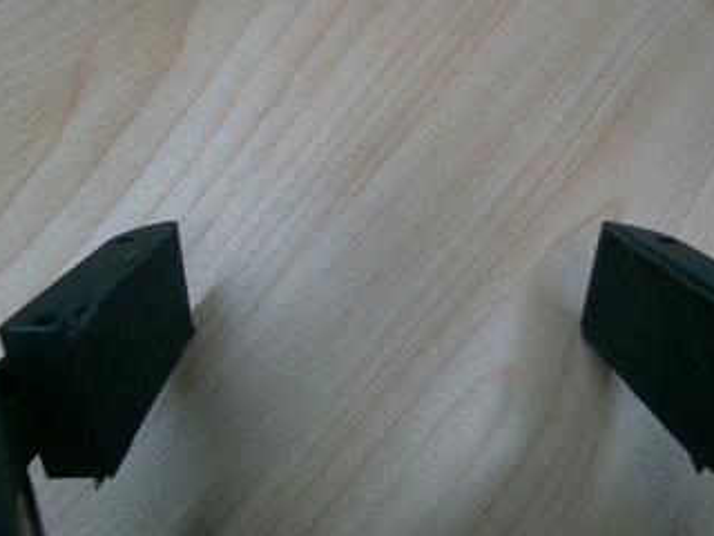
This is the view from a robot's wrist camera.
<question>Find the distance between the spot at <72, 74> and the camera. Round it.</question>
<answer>13 centimetres</answer>
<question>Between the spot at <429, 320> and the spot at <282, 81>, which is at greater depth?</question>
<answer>the spot at <282, 81></answer>
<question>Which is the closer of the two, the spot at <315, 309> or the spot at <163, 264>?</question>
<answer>the spot at <163, 264></answer>
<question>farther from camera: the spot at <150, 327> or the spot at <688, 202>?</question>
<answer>the spot at <688, 202></answer>
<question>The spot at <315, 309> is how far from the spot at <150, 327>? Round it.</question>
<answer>4 centimetres</answer>
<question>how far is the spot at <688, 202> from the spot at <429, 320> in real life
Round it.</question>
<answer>7 centimetres</answer>
